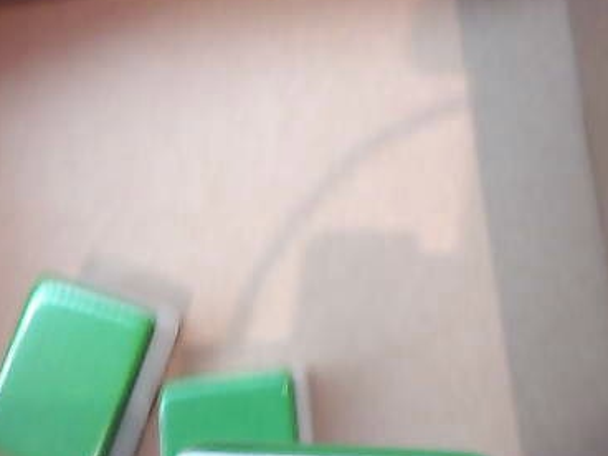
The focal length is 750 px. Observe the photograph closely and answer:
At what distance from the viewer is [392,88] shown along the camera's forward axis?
0.664ft

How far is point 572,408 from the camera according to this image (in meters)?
0.182

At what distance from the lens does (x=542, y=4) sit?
0.197m

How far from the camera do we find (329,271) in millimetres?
200

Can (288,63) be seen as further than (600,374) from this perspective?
Yes

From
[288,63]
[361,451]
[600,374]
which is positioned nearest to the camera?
[361,451]

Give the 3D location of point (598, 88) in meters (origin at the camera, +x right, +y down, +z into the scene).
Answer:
(0.070, -0.033, 0.172)

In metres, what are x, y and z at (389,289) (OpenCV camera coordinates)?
(0.022, 0.016, 0.196)

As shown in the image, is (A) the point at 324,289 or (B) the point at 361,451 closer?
(B) the point at 361,451

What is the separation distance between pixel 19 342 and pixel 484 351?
0.374ft

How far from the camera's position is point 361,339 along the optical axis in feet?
0.641

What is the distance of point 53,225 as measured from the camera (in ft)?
0.717

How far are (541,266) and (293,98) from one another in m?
0.081

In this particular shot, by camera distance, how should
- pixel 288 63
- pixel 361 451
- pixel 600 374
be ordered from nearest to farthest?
pixel 361 451
pixel 600 374
pixel 288 63

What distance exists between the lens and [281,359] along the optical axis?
0.199 metres

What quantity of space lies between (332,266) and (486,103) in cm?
6.0

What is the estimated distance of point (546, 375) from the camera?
0.604 ft

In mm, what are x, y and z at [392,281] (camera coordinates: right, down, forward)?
(23, 14, 196)

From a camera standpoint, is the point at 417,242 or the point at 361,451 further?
the point at 417,242

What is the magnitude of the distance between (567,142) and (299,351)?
0.293ft

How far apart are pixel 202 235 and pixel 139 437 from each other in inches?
2.14

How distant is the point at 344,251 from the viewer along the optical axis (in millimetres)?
199
